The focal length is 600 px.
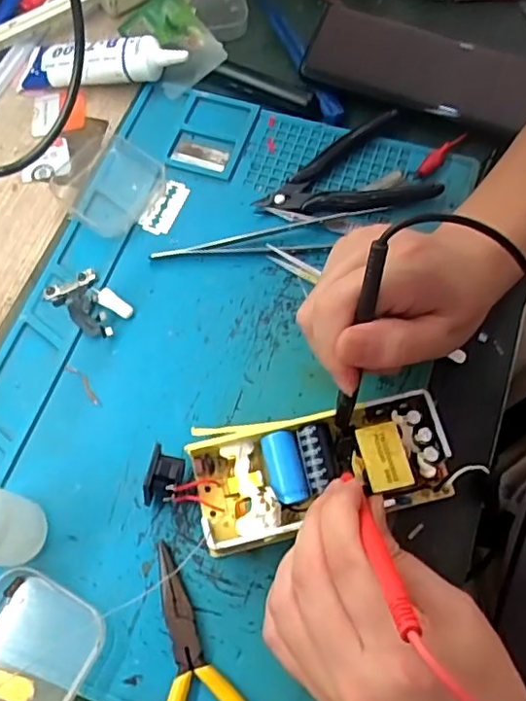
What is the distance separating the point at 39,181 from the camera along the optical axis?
41.3 centimetres

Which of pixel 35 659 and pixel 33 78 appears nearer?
pixel 35 659

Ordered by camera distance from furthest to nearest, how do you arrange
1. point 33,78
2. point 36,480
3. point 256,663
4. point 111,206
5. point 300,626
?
point 33,78, point 111,206, point 36,480, point 256,663, point 300,626

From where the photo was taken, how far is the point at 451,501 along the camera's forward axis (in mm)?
324

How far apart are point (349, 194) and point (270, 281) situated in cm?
7.7

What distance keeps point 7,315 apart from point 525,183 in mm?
317

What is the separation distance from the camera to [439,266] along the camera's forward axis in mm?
269

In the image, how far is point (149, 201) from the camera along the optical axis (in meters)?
0.393

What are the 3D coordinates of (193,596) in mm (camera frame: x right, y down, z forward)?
(-36, 127, 312)

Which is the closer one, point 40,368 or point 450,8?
point 40,368

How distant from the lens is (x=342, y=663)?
24.3 cm

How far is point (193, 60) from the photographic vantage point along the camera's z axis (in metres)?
0.431

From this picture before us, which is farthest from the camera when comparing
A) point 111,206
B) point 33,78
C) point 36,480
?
point 33,78

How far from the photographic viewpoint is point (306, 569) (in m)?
0.263

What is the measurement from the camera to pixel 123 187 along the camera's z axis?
1.320 feet

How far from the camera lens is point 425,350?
27.5 centimetres

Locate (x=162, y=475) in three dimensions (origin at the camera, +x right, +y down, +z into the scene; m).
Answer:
(-0.051, 0.064, 0.309)

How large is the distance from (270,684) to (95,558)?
10.8cm

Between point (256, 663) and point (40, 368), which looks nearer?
point (256, 663)

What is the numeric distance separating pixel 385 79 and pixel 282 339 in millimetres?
209

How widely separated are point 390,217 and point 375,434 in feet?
0.498

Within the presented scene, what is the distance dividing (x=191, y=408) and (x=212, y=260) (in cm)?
9.7

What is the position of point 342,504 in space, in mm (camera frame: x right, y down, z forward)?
(35, 68, 268)
